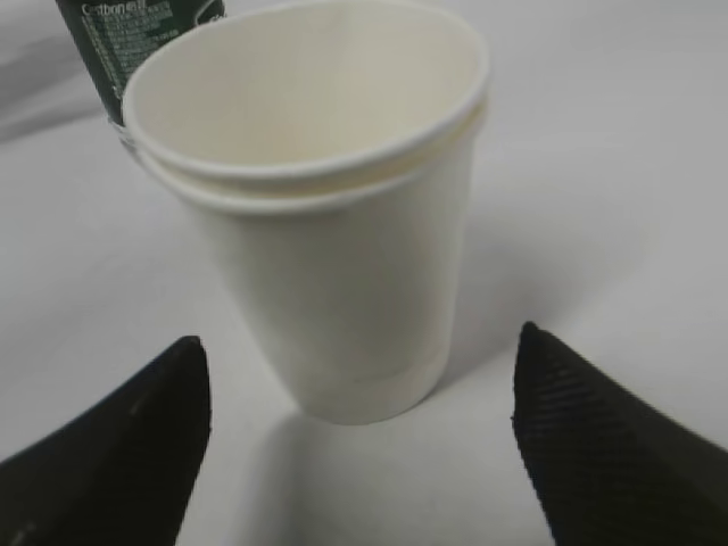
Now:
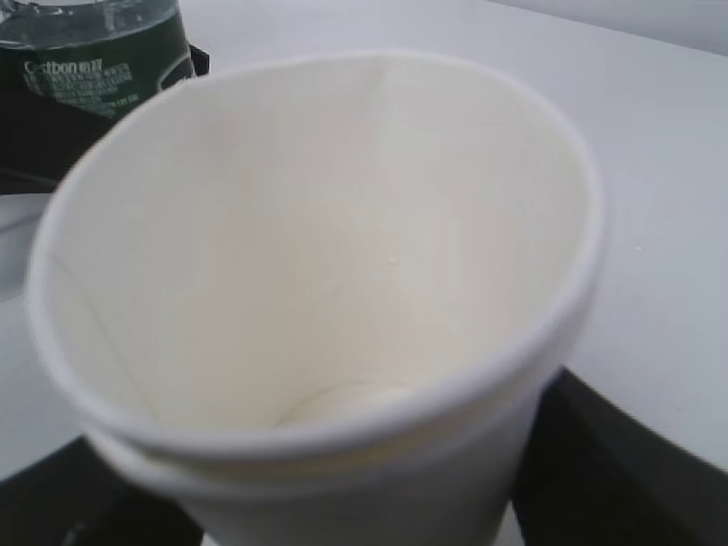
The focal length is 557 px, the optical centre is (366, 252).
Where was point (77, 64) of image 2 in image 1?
[125, 4]
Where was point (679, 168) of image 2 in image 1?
[680, 84]
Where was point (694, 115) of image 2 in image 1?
[700, 36]
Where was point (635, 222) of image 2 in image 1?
[632, 133]
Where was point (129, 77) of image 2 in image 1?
[169, 14]
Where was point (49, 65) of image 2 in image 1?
[102, 7]
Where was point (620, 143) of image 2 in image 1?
[625, 65]
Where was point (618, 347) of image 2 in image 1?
[605, 235]
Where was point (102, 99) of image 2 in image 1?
[147, 34]
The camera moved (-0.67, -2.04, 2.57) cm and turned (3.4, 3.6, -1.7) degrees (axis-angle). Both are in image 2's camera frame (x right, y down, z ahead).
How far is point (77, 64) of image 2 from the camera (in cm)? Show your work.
Match in image 1: (125, 4)
Lens distortion: small
With the camera's turn undone = (125, 4) rotated by (-3.4, -3.6, 1.7) degrees = (96, 29)
Parallax in y = 29 - 64 = -35 px
Pixels from centre = 29 - 252 = -223 px
Depth = (focal length * move down - pixels from centre * move ahead) / parallax = (557 * (-2.04) - (-223) * 2.57) / (-35) = (-1136.28 - (-573.11)) / (-35) = -563.17 / (-35) = 16.1 cm
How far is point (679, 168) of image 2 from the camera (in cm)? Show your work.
Match in image 1: (680, 84)
Lens distortion: small
With the camera's turn undone = (680, 84) rotated by (-3.4, -3.6, 1.7) degrees = (635, 133)
Parallax in x = 635 - 679 = -44 px
Pixels from centre = 635 - 366 = 269 px
Depth = (focal length * move right - pixels from centre * move ahead) / parallax = (557 * (-0.67) - 269 * 2.57) / (-44) = (-373.19 - 691.33) / (-44) = -1064.52 / (-44) = 24.2 cm
